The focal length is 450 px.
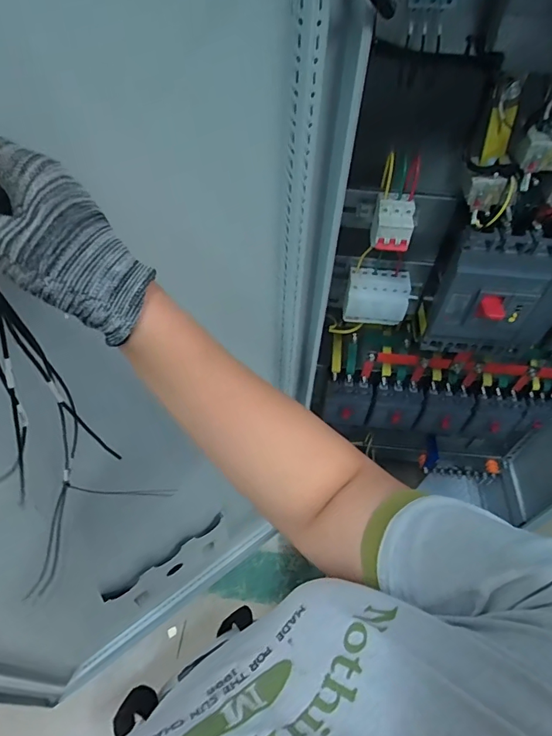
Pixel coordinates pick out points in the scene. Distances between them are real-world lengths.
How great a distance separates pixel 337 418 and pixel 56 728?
1.00 meters

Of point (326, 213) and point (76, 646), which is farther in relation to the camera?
point (76, 646)

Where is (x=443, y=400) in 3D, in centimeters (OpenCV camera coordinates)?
(38.2, 7.4, 102.6)

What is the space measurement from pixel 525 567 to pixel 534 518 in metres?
1.31

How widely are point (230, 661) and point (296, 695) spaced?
2.61 inches

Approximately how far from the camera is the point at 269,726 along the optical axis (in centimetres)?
21.6

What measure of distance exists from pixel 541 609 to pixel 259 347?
0.48 meters

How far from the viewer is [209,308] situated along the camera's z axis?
1.966 ft

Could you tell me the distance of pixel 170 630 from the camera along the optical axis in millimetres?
1272

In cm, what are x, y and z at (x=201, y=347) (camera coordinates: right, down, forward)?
(-4.9, -1.3, 29.5)

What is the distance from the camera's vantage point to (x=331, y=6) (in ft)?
1.15

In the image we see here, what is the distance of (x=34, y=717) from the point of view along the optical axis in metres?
1.07

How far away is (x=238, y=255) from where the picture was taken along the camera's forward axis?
53.8 centimetres

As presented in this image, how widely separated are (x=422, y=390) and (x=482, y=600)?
842 mm

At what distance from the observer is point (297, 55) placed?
0.37 m

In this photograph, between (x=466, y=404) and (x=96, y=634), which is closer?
(x=96, y=634)

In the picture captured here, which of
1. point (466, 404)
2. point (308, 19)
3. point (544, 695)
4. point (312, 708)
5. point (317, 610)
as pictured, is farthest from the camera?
point (466, 404)

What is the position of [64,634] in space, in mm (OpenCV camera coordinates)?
(-377, 475, 806)

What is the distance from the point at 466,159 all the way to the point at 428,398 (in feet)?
1.78

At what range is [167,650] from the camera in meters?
1.20

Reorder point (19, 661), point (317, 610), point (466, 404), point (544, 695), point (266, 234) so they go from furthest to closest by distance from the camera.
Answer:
point (466, 404) → point (19, 661) → point (266, 234) → point (317, 610) → point (544, 695)

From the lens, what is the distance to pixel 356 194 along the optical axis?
754 millimetres
